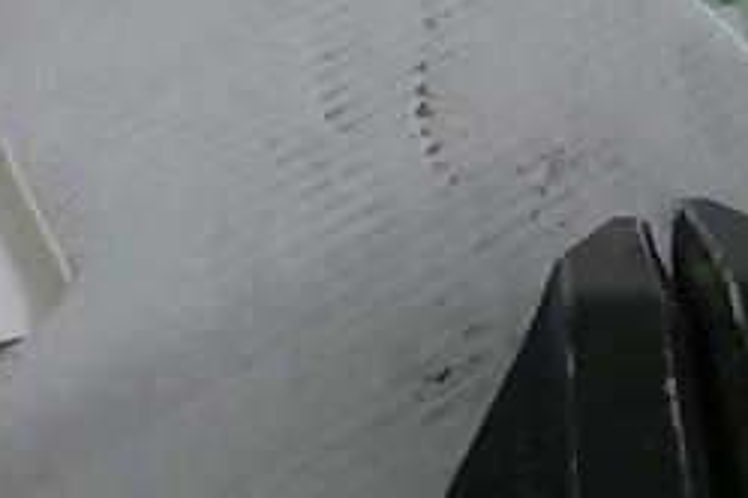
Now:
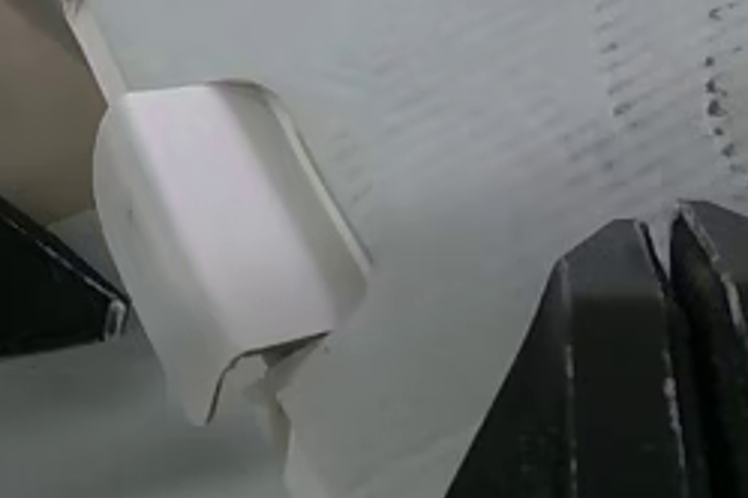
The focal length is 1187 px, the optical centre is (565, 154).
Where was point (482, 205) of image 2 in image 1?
[185, 213]
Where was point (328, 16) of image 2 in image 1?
[54, 41]
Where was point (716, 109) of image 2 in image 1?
[424, 111]
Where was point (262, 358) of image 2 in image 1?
out of view
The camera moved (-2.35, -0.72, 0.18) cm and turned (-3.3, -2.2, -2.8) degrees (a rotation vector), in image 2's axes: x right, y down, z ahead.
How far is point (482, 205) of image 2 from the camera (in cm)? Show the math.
Same point in image 1: (185, 213)
Lens distortion: small
Corrected for the turn = (185, 213) rotated by (3.3, 2.2, 2.8) degrees = (234, 127)
Disparity in x = 234 − 482 = -248 px
Pixels from centre = 234 − 565 = -331 px
Depth = (focal length × move right − pixels from centre × move ahead) ÷ disparity = (1187 × (-2.35) − (-331) × 0.18) ÷ (-248) = (-2789.45 − (-59.58)) ÷ (-248) = -2729.87 ÷ (-248) = 11.0 cm
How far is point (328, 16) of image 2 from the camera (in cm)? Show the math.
Same point in image 1: (54, 41)
Lens distortion: small
Corrected for the turn = (54, 41) rotated by (3.3, 2.2, 2.8) degrees = (111, -50)
Disparity in x = 111 − 328 = -217 px
Pixels from centre = 111 − 565 = -454 px
Depth = (focal length × move right − pixels from centre × move ahead) ÷ disparity = (1187 × (-2.35) − (-454) × 0.18) ÷ (-217) = (-2789.45 − (-81.72)) ÷ (-217) = -2707.73 ÷ (-217) = 12.5 cm
